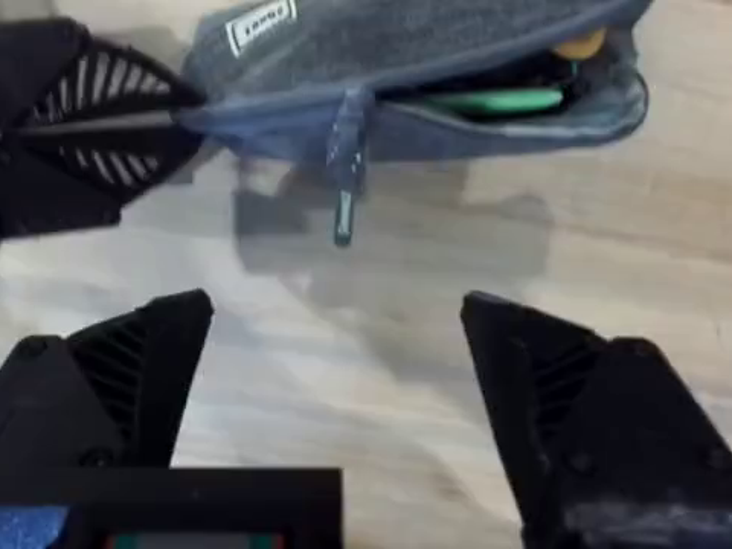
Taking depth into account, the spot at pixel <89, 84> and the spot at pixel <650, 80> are 29.3 cm apart.
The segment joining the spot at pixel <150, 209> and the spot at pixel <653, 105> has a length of 30.3 cm.
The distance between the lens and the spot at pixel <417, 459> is 39.9 cm.
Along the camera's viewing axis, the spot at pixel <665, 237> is 35.0 cm out.
